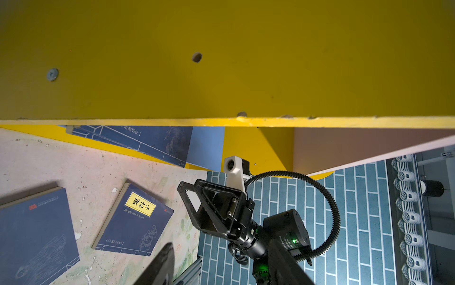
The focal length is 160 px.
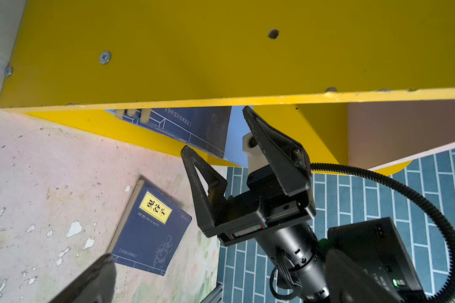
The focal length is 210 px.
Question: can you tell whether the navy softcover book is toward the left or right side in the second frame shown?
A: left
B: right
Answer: A

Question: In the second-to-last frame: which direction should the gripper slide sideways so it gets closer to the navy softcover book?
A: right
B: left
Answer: B

